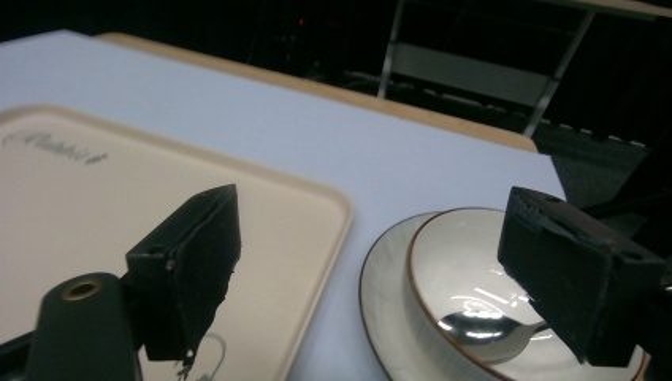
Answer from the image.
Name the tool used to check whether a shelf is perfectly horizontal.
A spirit level.
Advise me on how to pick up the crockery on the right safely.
Grip the bowl gently by its rim and keep it level so the spoon doesn't fall out and the bowl doesn't chip.
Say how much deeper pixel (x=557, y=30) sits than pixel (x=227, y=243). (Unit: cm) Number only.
164.9
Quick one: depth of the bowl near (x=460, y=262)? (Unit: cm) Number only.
21.5
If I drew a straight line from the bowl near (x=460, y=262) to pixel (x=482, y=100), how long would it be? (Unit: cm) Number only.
222.4
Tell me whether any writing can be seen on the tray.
Yes, near its upper left.
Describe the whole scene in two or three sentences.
A dark two-fingered gripper is held open above a table with a white surface. A beige tray with rounded corners lies on the left, and a pale bowl with a brown rim sits on a saucer on the right with a metal spoon inside. The background is dark, with part of another table or stand visible.
